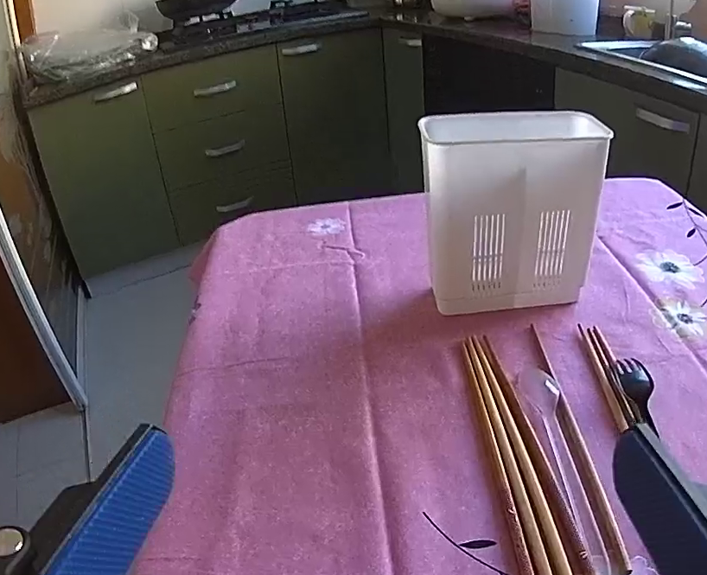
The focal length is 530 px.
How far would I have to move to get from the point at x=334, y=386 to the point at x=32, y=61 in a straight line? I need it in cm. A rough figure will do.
169 cm
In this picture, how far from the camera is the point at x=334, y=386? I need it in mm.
399 mm
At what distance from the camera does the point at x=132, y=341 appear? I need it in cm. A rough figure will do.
162 cm
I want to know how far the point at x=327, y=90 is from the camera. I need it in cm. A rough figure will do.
183 cm
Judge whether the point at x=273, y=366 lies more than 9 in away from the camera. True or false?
true
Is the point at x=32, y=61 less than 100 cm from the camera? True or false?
false
